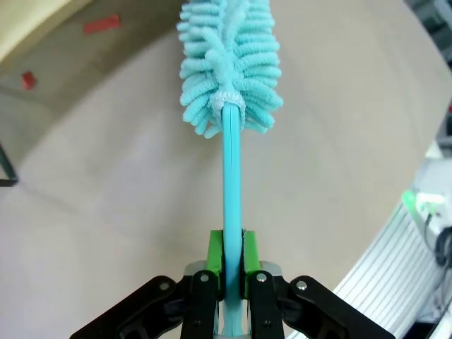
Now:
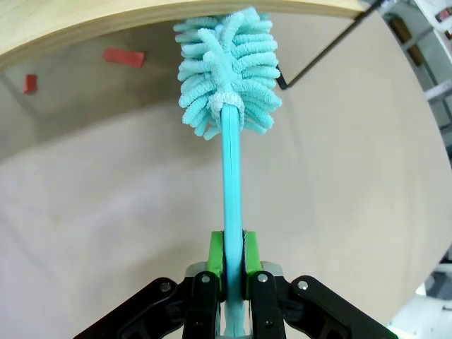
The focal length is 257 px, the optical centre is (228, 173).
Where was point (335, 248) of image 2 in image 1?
[338, 118]
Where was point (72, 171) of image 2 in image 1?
[94, 128]
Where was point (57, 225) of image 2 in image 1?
[97, 177]
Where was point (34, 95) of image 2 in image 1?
[36, 87]
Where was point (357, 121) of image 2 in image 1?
[320, 10]
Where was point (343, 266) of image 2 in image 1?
[351, 133]
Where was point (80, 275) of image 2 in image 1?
[131, 210]
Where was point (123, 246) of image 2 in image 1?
[159, 169]
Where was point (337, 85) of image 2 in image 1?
out of view
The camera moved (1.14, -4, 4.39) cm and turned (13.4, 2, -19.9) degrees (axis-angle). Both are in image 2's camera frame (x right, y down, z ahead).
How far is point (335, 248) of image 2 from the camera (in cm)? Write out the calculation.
In image 1: (338, 118)
Lens distortion: too large to triangulate
Depth ≈ 30.1 cm
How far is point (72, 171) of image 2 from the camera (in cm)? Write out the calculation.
In image 1: (94, 128)
Lens distortion: too large to triangulate
Depth ≈ 22.6 cm
